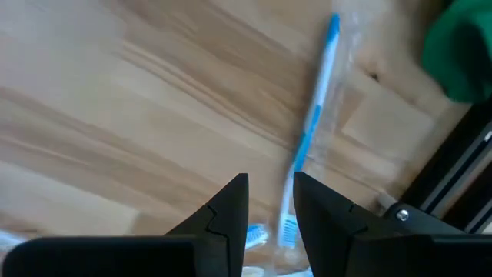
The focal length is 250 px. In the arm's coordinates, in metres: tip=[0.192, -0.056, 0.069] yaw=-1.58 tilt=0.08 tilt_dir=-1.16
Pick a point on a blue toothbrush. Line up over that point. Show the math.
Blue toothbrush: at (311, 131)
Where the gripper would land: (256, 128)
Gap right in the image ~ 0.041 m
Gap up in the image ~ -0.003 m
Image right, in the arm's axes = (cos(yaw), sin(yaw)) = (cos(-1.58), sin(-1.58)) = (-0.009, -1.000)
Image up, in the arm's axes = (-sin(yaw), cos(yaw)) = (1.000, -0.009)
Move = gap right * image right + gap up * image up = 0.041 * (-0.009, -1.000) + (-0.003) * (1.000, -0.009) = (-0.003, -0.041) m
New position = tip + move = (0.192, -0.056) + (-0.003, -0.041) = (0.189, -0.097) m
Length of the move = sqrt((-0.003)**2 + (-0.041)**2) = 0.041 m
Lined up before moving (within 0.02 m)? 0.041 >= 0.02, so no
